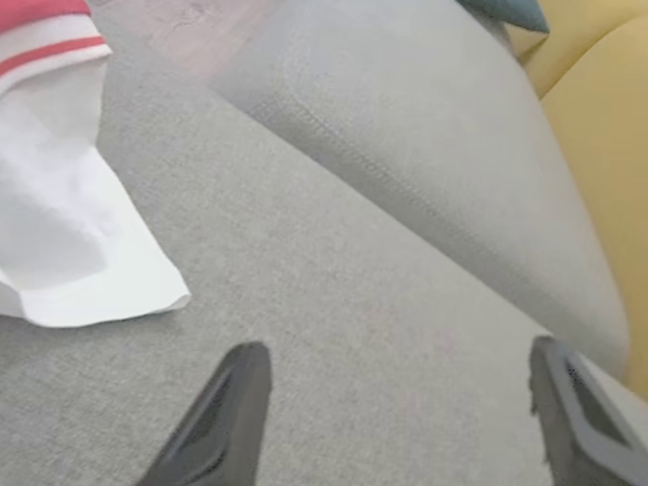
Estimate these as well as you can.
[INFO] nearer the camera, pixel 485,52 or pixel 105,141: pixel 105,141
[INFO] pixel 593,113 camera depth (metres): 1.35
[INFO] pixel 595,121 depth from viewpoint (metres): 1.32
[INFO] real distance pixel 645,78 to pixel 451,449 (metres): 1.18
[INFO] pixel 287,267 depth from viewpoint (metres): 0.34
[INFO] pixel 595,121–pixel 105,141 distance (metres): 1.20
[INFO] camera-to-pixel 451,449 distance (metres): 0.31
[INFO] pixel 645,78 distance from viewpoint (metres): 1.25
